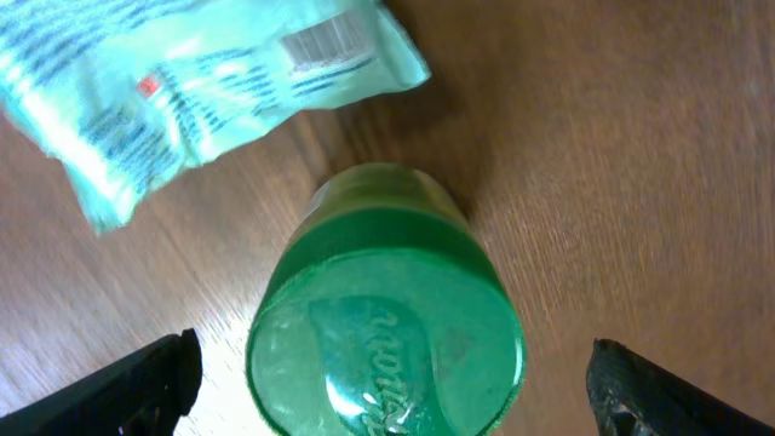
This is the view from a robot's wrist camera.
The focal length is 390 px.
the green-lidded jar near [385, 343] separation from fingertips - 1.2 centimeters
the teal packet near [147, 84] separation from fingertips - 10.6 centimeters
